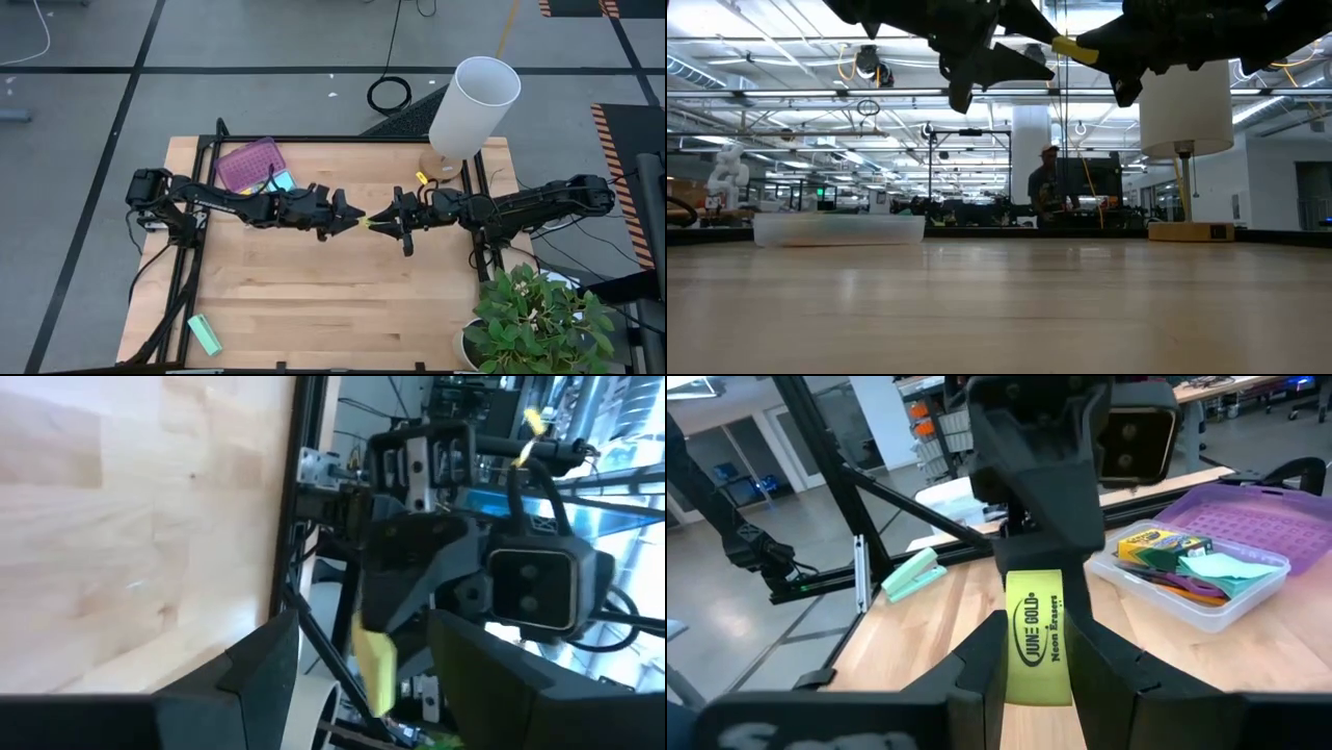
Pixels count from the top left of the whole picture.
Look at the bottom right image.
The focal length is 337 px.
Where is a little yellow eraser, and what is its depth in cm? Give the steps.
Location: (1033, 637)
Edges: (1038, 570), (1038, 705)
Apparent span = 705 - 570 = 135 px
Actual span ≈ 4.3 cm
Distance = focal length × actual span / apparent span = 337 × 4.3 / 135 = 10.7 cm
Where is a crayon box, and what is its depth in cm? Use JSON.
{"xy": [1162, 543], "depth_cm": 44.1}
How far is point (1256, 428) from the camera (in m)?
3.36
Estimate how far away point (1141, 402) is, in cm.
17.2
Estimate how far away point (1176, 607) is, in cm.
37.1
